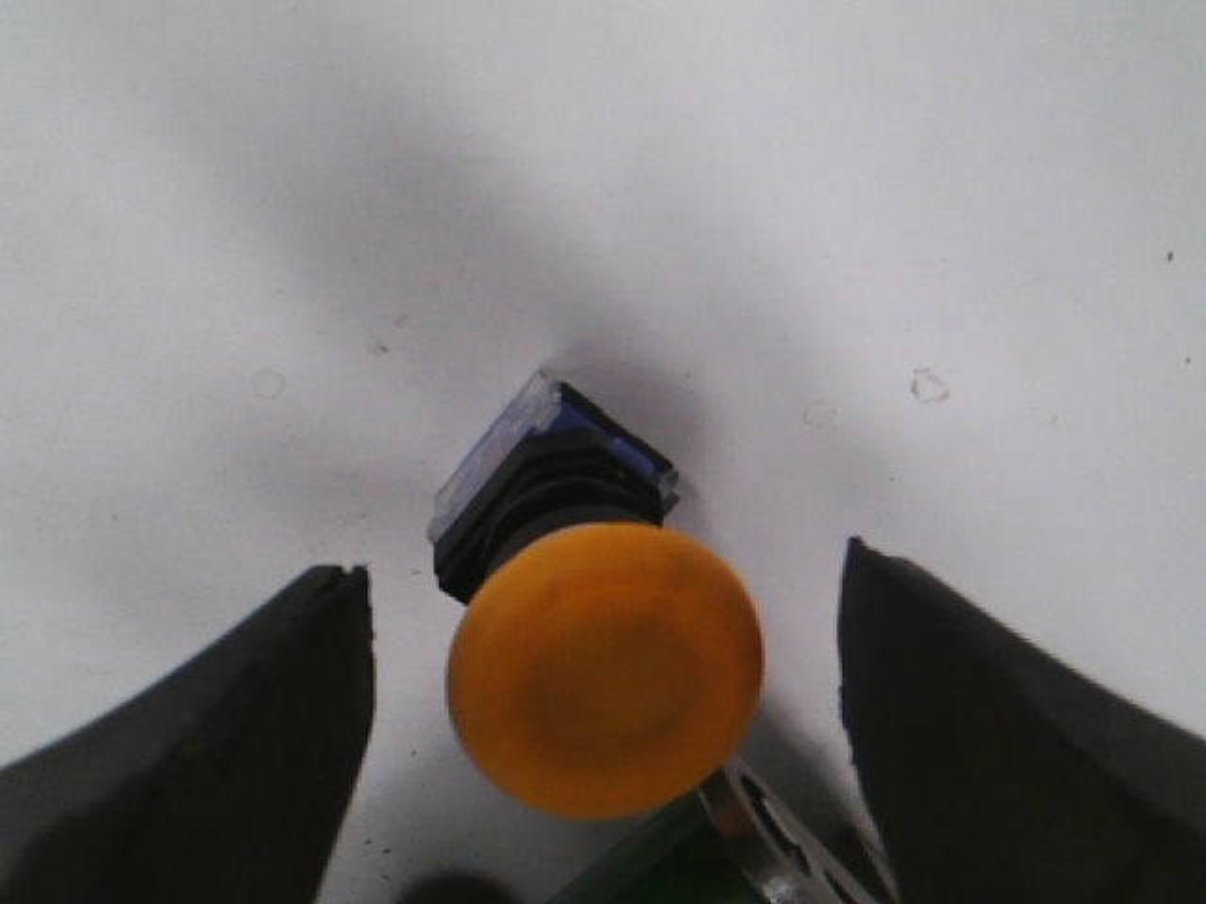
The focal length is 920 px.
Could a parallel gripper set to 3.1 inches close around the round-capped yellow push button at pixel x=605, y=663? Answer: Yes
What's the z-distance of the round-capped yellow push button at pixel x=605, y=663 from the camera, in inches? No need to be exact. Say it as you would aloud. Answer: Four inches
